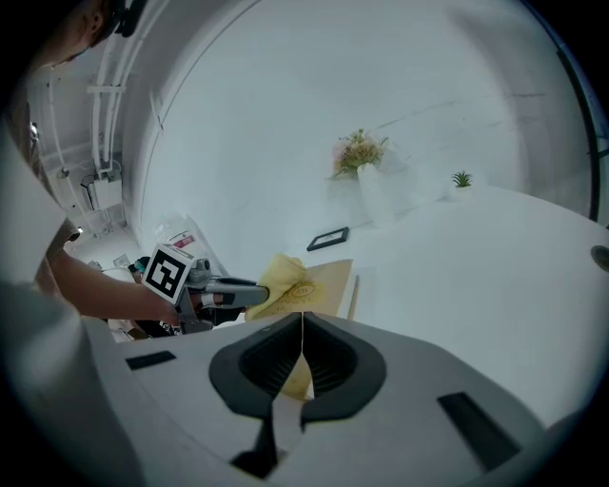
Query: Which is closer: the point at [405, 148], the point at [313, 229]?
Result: the point at [405, 148]
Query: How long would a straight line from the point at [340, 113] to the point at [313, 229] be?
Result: ~47.1 centimeters
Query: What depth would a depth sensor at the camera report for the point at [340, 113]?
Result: ~40.3 centimeters
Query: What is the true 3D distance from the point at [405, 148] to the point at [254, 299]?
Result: ~60.9 centimeters
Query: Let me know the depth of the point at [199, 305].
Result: ~17.5 centimeters
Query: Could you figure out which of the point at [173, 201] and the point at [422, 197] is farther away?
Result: the point at [173, 201]
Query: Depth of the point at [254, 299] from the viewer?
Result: ~21.5 centimeters
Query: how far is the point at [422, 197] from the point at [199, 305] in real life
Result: ~67.5 centimeters
